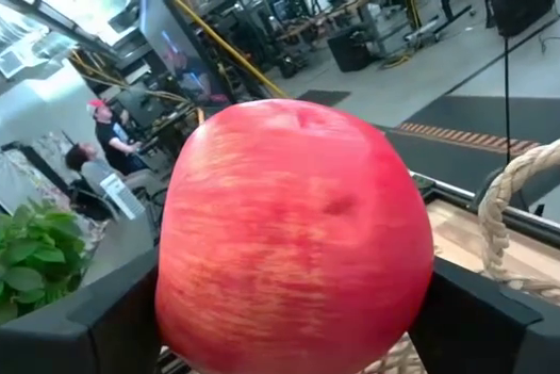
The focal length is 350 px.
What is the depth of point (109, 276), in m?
0.078
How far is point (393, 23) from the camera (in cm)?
416.6
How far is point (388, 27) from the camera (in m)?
4.179
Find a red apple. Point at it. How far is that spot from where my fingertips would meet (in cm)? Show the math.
Where the fingertips would meet: pixel (288, 252), depth ≈ 10.9 cm
Red apple: pixel (294, 234), depth ≈ 6.8 cm
Ahead = object depth - fingertip depth = 6.8 - 10.9 = -4.1 cm
Right of the fingertips ≈ -0.3 cm
Down from the fingertips ≈ -1.0 cm
Distance = √(ahead² + right² + down²) = √((-4.1)² + (-0.3)² + (-1.0)²) = 4.2 cm
